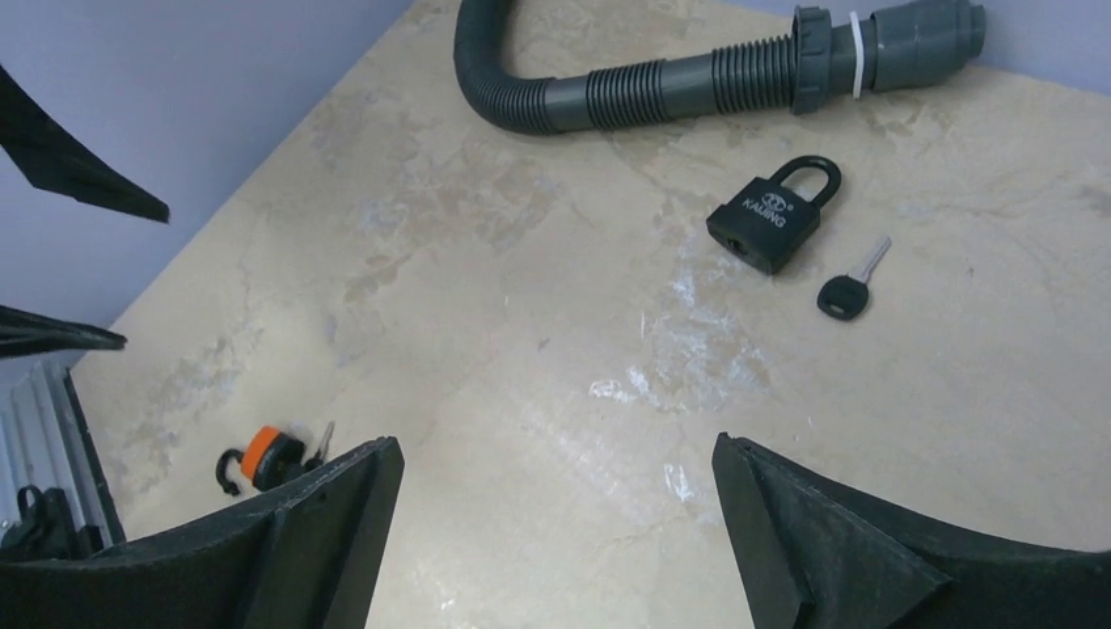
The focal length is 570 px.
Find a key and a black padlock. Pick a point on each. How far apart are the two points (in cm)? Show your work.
Key: at (843, 295), depth ≈ 34.7 cm
Black padlock: at (761, 226), depth ≈ 36.2 cm
Offset in the image plane ≈ 6.3 cm
Depth offset = 36.2 - 34.7 = 1.5 cm
Distance = sqrt(offset in the image plane^2 + depth offset^2) = sqrt(6.3^2 + 1.5^2) = 6.5 cm
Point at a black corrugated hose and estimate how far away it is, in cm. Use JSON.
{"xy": [920, 38], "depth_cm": 35.4}
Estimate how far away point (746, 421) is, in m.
0.34
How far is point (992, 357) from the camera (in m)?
0.31
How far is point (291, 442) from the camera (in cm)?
45.3
